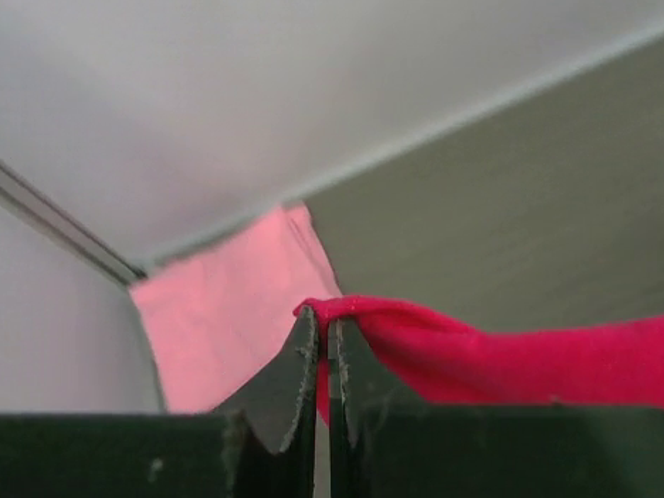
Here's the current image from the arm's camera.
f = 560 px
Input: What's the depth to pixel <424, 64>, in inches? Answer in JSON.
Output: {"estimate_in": 27.0}
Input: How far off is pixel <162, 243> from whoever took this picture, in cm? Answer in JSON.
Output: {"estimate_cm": 80.4}
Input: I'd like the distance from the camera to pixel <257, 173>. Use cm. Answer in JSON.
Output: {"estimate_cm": 74.8}
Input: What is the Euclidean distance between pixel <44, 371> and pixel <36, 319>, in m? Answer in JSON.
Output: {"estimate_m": 0.058}
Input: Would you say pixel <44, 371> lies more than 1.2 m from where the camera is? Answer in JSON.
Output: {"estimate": false}
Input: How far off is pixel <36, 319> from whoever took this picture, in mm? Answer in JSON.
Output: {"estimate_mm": 589}
